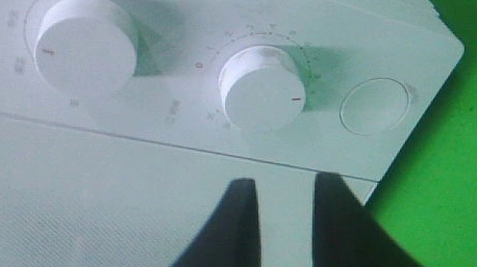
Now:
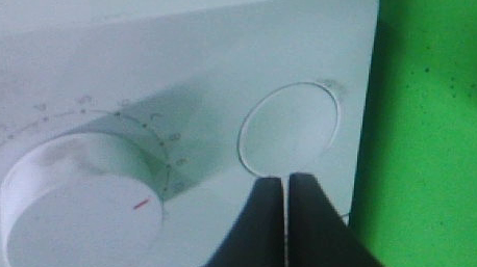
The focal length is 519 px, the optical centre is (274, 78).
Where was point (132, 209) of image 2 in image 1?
[291, 99]
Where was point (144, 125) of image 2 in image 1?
[308, 61]
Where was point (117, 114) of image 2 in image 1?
[300, 48]
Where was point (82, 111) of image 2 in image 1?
[287, 38]
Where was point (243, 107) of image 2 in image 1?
[361, 77]
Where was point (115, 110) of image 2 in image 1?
[301, 45]
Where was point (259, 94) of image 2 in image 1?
[374, 74]
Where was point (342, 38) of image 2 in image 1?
[432, 65]
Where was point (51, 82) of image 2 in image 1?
[285, 16]
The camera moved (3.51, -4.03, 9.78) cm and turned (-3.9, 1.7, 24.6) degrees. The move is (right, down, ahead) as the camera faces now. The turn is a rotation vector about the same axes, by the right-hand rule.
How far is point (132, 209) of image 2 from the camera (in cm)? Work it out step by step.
Same point in image 1: (291, 99)
Lens distortion: small
Corrected for the turn = (291, 99) rotated by (3.9, -1.7, -24.6) degrees = (276, 59)
Parallax in y = 59 - 209 = -150 px
Pixels from centre = 59 - 78 = -19 px
Depth = (focal length × move down - pixels from centre × move ahead) / parallax = (519 × (-4.03) - (-19) × 9.78) / (-150) = (-2091.57 - (-185.82)) / (-150) = -1905.75 / (-150) = 12.7 cm
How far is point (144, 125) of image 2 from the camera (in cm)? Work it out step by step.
Same point in image 1: (308, 61)
Lens distortion: small
Corrected for the turn = (308, 61) rotated by (3.9, -1.7, -24.6) degrees = (275, 17)
Parallax in x = 275 - 144 = 131 px
Pixels from centre = 275 - 274 = 1 px
Depth = (focal length × move right - pixels from centre × move ahead) / parallax = (519 × 3.51 - 1 × 9.78) / 131 = (1821.69 - 9.78) / 131 = 1811.91 / 131 = 13.8 cm
